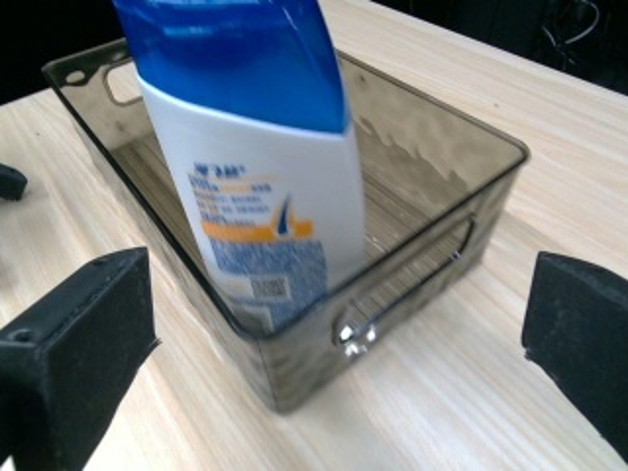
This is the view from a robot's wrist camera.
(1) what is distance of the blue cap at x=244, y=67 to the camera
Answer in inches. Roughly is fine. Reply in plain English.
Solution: 4 inches or so.
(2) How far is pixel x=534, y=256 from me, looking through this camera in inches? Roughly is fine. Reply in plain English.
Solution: Looks like 10 inches.
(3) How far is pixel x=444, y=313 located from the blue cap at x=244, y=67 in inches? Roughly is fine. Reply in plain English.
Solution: Straight line: 7 inches.
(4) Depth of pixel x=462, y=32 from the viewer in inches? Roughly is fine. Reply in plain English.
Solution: Maybe 51 inches.
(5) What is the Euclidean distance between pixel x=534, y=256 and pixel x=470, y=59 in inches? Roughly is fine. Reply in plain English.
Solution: About 9 inches.
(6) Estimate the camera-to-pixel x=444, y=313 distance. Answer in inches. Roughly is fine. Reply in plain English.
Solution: The camera is 9 inches from pixel x=444, y=313.
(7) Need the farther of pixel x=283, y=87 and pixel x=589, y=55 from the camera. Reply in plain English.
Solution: That would be pixel x=589, y=55.
